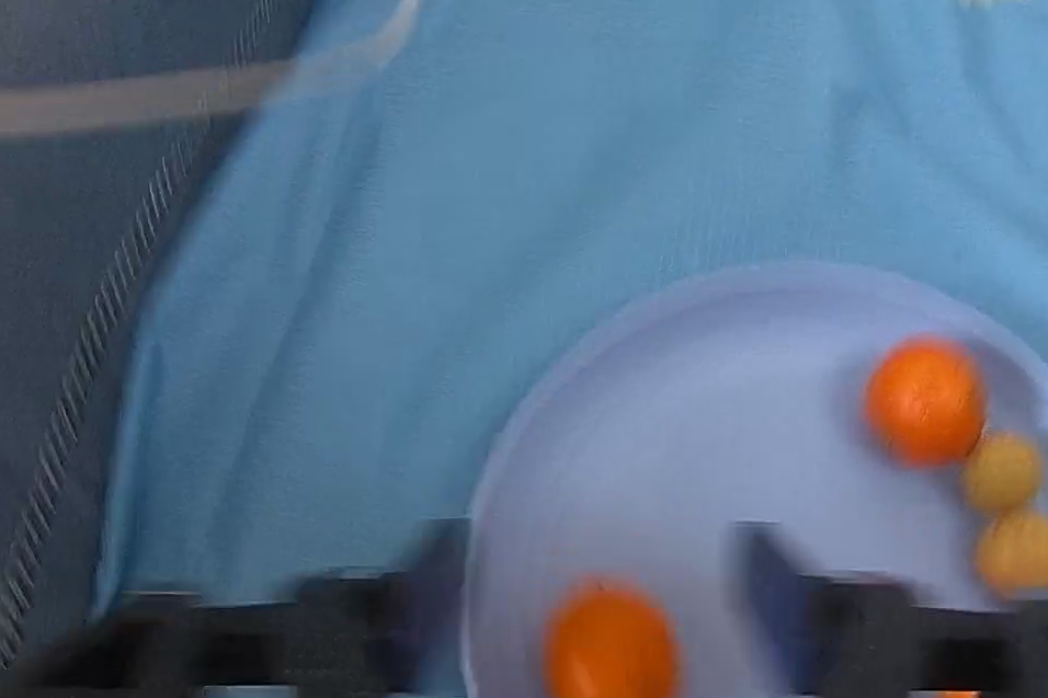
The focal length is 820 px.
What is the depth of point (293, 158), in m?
0.293
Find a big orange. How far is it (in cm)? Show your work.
Position in the image: (612, 656)
Opposite edges: (543, 658), (679, 658)
Apparent span = 679 - 543 = 136 px
Real span ~ 3.2 cm
Distance = focal length * real span / apparent span = 820 * 3.2 / 136 = 19.3 cm
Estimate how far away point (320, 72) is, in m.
0.315
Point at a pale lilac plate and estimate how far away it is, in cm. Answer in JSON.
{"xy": [741, 375], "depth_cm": 24.1}
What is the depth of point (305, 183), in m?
0.290
